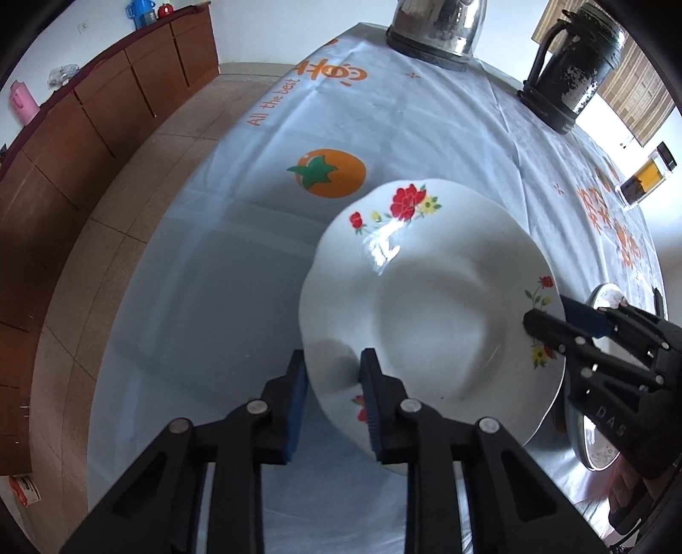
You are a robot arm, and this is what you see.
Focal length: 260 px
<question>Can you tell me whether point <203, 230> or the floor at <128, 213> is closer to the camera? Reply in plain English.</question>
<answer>Point <203, 230> is the nearer one.</answer>
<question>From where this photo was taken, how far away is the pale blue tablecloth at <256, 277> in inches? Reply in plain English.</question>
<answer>6.0 inches, roughly.</answer>
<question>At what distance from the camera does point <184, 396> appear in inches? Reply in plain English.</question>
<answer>Its depth is about 5.0 inches.</answer>
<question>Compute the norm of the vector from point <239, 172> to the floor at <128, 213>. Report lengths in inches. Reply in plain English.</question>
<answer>Around 55.0 inches.</answer>
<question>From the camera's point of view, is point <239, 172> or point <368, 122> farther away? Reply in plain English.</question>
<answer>Point <368, 122>, it's more distant.</answer>
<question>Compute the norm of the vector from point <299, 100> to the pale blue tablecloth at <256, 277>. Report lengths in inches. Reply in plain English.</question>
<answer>7.7 inches or so.</answer>
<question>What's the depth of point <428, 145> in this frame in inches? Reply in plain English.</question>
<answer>8.1 inches from the camera.</answer>
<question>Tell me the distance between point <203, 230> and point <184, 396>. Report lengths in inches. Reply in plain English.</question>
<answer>The distance is about 4.3 inches.</answer>
